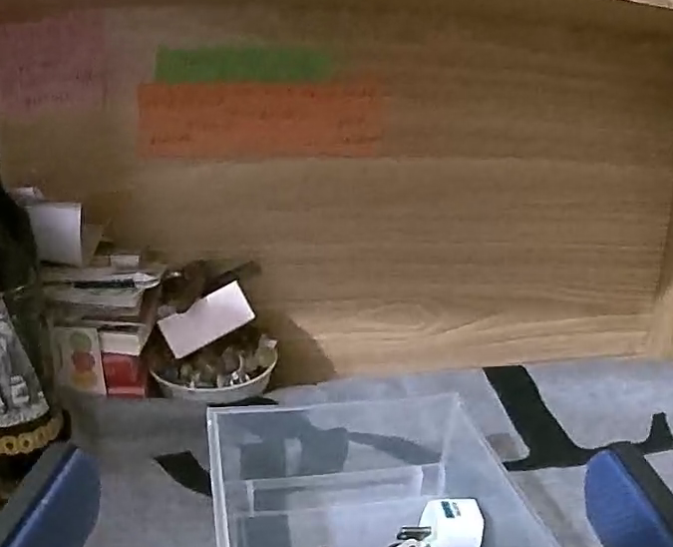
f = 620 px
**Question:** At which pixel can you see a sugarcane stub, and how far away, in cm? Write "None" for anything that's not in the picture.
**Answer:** None

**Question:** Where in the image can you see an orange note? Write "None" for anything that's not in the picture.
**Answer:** 257,120

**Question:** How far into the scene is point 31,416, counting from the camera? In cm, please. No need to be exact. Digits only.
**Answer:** 35

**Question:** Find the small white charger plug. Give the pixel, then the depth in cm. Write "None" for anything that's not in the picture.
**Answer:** 453,520, 32 cm

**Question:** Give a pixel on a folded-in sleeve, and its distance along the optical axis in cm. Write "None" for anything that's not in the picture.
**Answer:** None

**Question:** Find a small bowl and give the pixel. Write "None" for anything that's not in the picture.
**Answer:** 214,376

